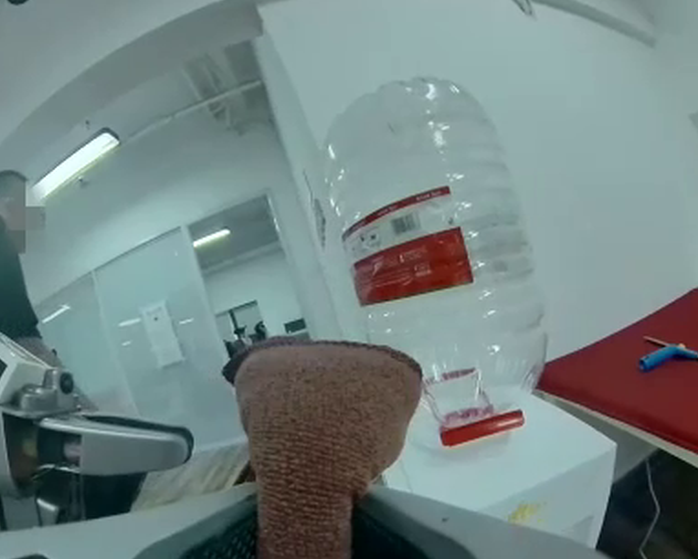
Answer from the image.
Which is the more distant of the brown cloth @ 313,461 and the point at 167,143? point at 167,143
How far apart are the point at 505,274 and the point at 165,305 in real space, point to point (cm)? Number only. 292.8
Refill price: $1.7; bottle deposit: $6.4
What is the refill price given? $1.7
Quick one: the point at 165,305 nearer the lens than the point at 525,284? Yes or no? no
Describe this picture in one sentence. A brown cloth is held up in front of a large clear plastic bottle standing on a white surface, in a white room with glass partitions and a red tabletop off to the right.
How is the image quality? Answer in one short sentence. The image is evenly lit but a little soft, with wide-angle distortion.
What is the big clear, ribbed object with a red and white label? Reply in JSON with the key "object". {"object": "plastic bottle"}
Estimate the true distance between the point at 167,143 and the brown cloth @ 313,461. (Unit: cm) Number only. 347.4
